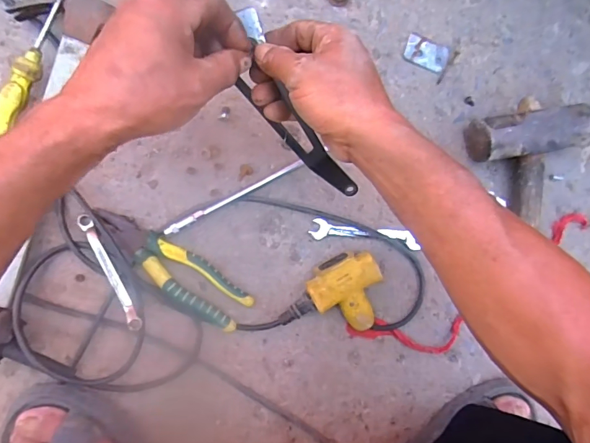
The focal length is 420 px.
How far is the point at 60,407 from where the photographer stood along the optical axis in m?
0.469

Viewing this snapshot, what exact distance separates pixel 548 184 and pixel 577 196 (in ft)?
0.155

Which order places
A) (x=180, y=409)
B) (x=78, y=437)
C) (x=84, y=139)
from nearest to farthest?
(x=84, y=139) < (x=78, y=437) < (x=180, y=409)

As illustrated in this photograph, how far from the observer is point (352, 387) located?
0.516 metres

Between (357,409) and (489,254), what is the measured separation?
325 millimetres

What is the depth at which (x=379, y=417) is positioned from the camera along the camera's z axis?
0.520 metres

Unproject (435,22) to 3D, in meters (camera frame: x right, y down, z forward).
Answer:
(0.172, -0.242, 0.506)

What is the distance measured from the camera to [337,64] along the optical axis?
297 millimetres

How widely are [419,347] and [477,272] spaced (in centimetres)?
26.2

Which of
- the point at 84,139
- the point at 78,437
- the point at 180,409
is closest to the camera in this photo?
the point at 84,139

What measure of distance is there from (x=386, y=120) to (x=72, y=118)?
0.196 metres

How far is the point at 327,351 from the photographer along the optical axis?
51.1 cm

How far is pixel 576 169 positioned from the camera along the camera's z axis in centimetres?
53.4

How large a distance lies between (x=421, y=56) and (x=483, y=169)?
0.161 meters

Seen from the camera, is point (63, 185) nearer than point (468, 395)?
Yes

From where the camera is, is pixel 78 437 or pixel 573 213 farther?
pixel 573 213

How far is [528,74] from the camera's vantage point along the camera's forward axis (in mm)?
522

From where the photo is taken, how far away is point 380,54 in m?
0.506

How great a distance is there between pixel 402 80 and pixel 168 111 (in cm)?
32.6

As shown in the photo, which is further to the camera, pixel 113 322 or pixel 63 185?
pixel 113 322

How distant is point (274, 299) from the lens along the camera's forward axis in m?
0.504

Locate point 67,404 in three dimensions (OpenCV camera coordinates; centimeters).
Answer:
(-24.3, 19.7, 47.2)

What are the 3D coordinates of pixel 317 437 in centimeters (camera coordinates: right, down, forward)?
(2.8, 26.3, 51.6)
